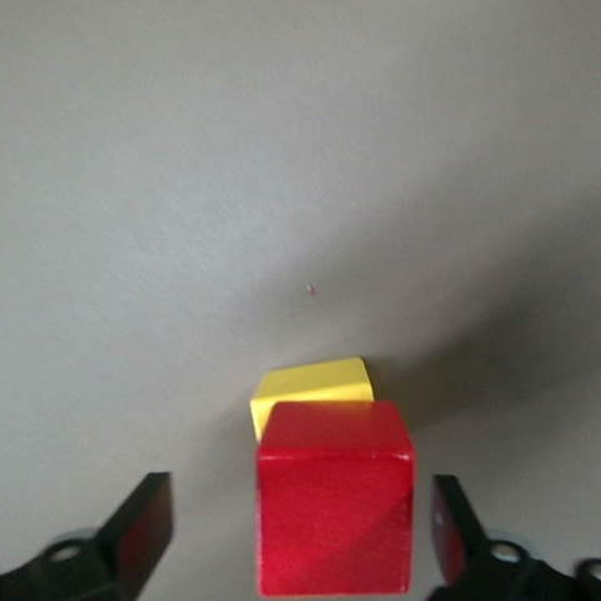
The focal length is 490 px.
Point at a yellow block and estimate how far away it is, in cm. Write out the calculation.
Position in the image: (311, 387)
Opposite edges: (251, 410), (366, 369)
Size in pixels = sqrt((366 - 251)^2 + (410 - 369)^2) = 122 px
Actual size: about 5.5 cm
Depth = focal length * actual size / size in pixels = 490 * 5.5 / 122 = 22.1 cm
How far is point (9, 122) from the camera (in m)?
0.22
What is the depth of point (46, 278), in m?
0.23
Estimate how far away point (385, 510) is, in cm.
15.5
